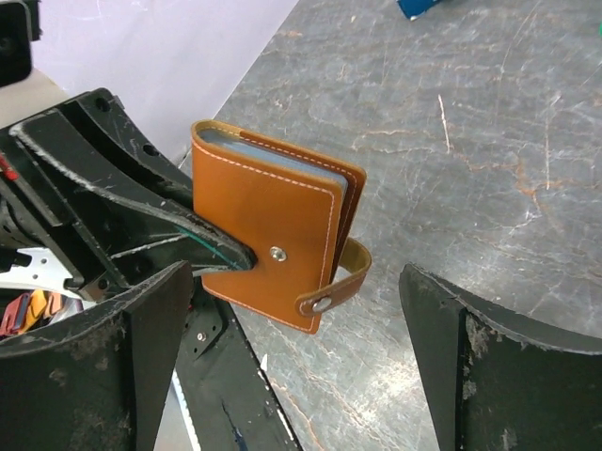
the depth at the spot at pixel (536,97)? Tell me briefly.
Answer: Its depth is about 12.1 inches.
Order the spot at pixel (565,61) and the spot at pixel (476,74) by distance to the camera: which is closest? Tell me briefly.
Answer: I'd say the spot at pixel (565,61).
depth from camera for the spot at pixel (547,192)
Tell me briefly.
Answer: The camera is 11.0 inches from the spot at pixel (547,192).
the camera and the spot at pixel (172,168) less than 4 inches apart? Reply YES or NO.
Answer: NO.
